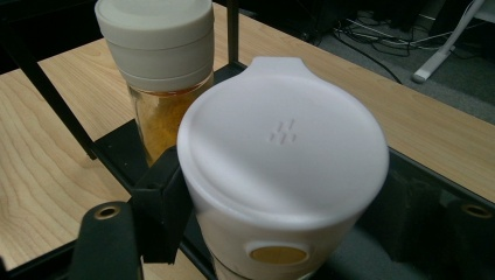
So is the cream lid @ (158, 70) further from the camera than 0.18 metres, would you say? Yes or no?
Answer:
no
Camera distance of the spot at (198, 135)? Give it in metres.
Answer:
~0.071 metres
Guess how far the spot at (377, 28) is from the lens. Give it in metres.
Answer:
~1.792 metres
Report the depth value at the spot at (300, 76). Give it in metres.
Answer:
~0.085 metres
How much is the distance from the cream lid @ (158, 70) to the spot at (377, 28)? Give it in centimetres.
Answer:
~207.4 centimetres
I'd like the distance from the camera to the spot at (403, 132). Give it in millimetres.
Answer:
~287 millimetres
